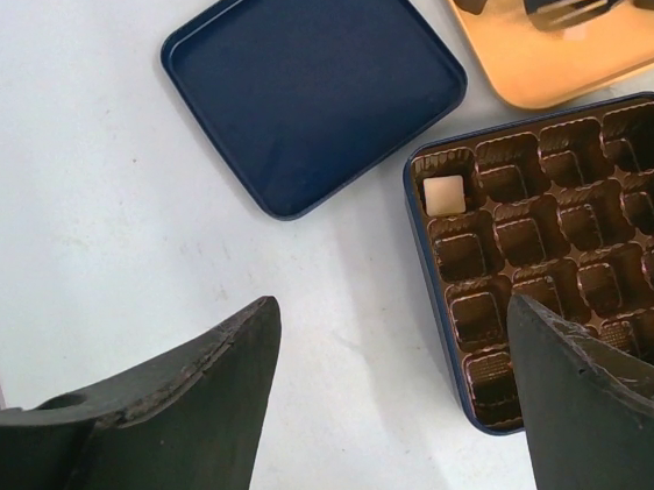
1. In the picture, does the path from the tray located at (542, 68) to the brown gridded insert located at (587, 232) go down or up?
Down
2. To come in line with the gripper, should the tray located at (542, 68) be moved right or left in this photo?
Left
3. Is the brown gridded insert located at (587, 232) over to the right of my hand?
Yes
